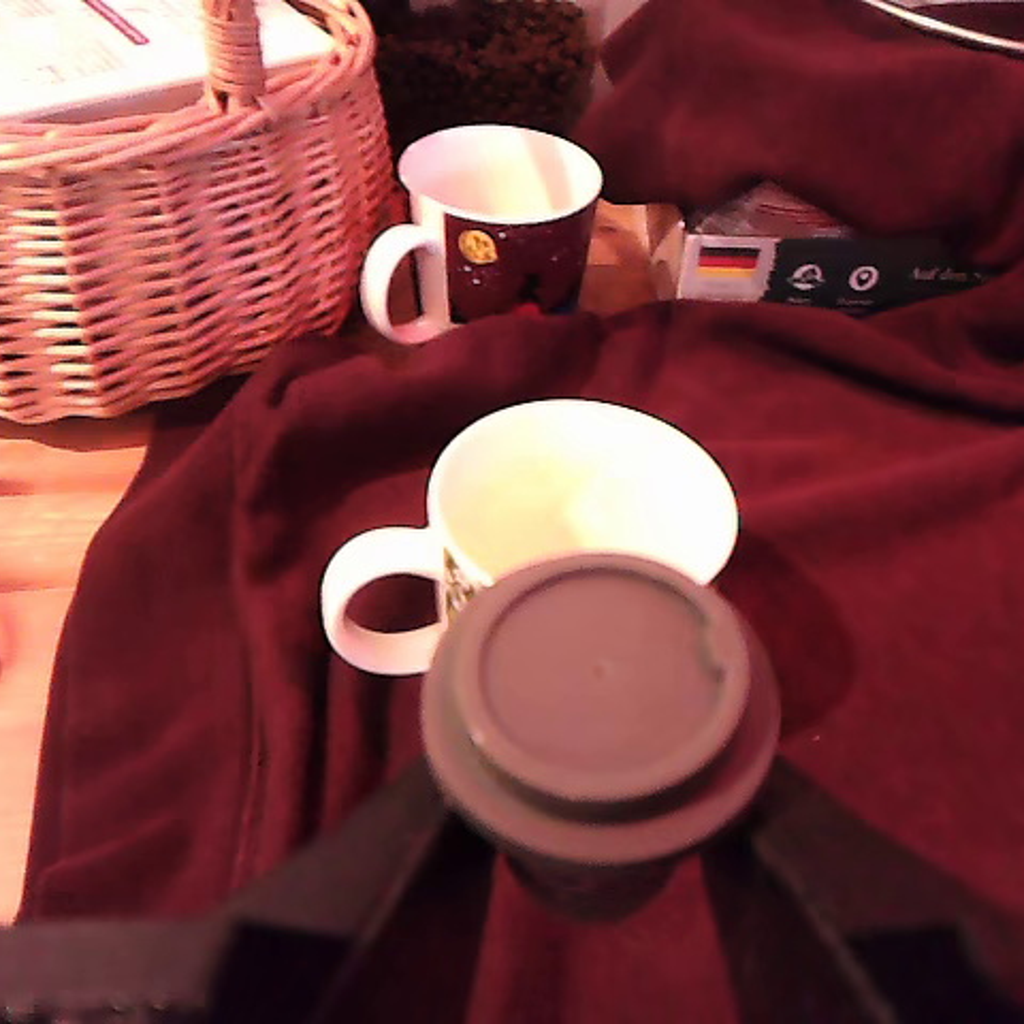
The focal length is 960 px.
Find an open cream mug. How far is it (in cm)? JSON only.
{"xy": [581, 502], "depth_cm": 30.3}
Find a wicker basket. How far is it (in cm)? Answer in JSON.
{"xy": [118, 237], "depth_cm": 32.0}
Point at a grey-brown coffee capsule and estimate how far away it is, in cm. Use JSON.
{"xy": [598, 694], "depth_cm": 9.3}
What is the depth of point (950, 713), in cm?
31.0
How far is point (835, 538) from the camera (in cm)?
35.5
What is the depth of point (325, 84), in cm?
35.4
